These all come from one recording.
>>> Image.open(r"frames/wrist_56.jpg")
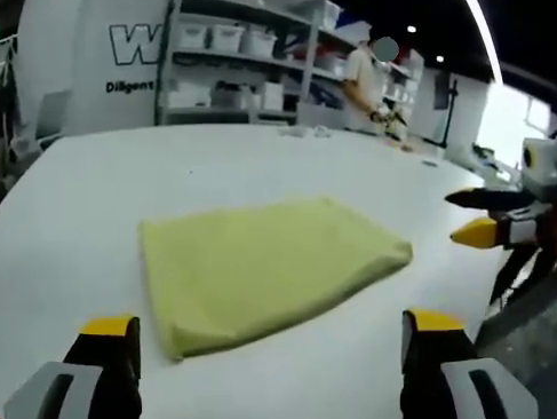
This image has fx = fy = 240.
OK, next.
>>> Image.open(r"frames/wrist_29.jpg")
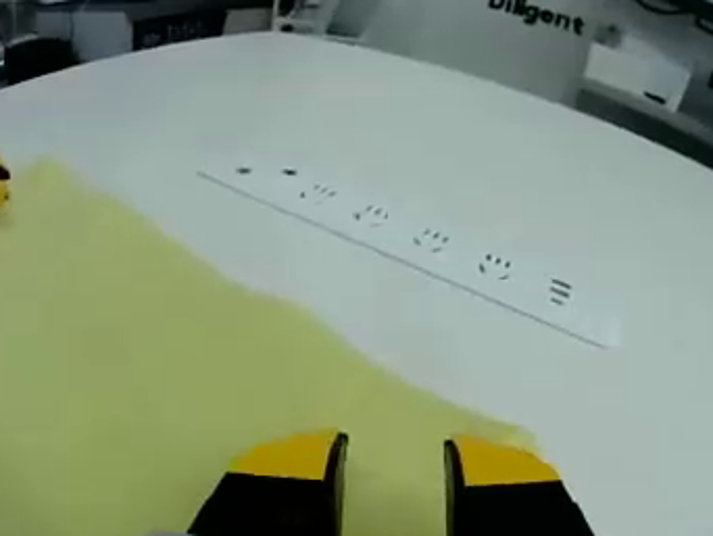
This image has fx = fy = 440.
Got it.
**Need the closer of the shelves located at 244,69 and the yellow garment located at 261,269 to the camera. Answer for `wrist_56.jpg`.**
The yellow garment.

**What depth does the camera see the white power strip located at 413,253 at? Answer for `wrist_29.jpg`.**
0.258 meters.

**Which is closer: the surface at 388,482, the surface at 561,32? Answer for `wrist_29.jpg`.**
The surface at 388,482.

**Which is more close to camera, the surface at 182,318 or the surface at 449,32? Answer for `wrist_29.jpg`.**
The surface at 182,318.

